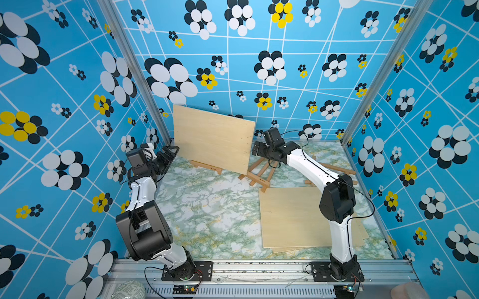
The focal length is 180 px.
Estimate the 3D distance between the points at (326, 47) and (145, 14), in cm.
78.3
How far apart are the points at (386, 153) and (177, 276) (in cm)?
108.7
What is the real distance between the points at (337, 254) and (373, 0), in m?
0.973
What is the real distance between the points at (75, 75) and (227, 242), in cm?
83.6
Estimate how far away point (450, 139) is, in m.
0.622
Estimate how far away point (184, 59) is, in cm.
87.9
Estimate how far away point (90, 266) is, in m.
0.657
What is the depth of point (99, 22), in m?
0.679
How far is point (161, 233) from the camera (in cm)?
46.0
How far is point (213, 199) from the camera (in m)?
0.963
